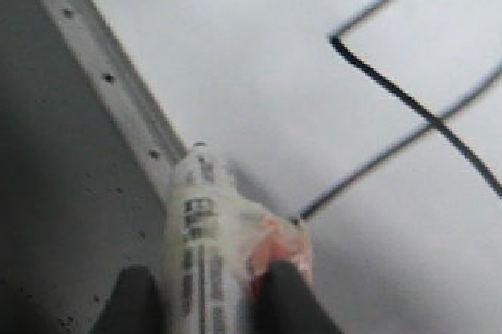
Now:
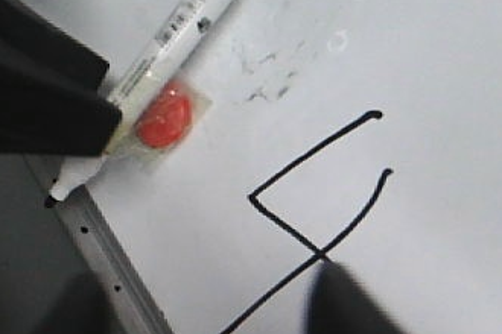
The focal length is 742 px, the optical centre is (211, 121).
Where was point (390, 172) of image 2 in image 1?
out of view
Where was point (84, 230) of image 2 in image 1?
[108, 78]
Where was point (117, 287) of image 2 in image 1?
[153, 153]
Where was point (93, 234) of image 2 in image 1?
[119, 82]
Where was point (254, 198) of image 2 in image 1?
[338, 40]
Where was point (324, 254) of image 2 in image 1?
[443, 123]
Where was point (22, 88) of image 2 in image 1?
moved
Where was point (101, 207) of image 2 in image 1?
[127, 50]
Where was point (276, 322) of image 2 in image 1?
[367, 206]
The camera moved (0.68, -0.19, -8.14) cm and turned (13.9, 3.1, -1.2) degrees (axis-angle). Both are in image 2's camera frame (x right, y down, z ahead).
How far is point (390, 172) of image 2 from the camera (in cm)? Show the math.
Same point in image 1: out of view, so can't triangulate
Depth by eye ≈ 25.3 cm
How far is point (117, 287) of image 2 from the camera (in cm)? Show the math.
Same point in image 1: (153, 153)
Lens distortion: small
Without the rotation = (153, 153) rotated by (-13.9, -3.1, 1.2) degrees = (106, 338)
Shift in y = 338 − 287 = 51 px
Pixels from centre = 338 − 121 = 217 px
Depth = (focal length × move down − pixels from centre × move ahead) ÷ shift = (742 × (-0.19) − 217 × (-8.14)) ÷ 51 = (-140.98 − (-1766.38)) ÷ 51 = 1625.4 ÷ 51 = 31.9 cm
